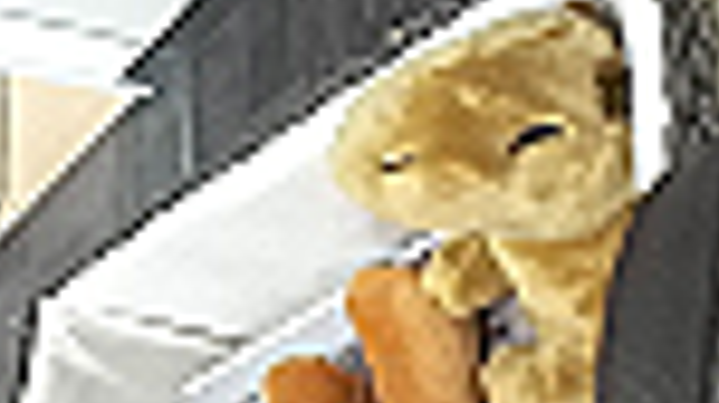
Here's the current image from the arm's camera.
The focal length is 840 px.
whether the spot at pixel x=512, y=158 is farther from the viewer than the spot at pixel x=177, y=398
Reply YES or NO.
NO
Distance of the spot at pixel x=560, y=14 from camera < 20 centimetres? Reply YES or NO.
YES
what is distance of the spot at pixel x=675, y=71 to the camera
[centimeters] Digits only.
15
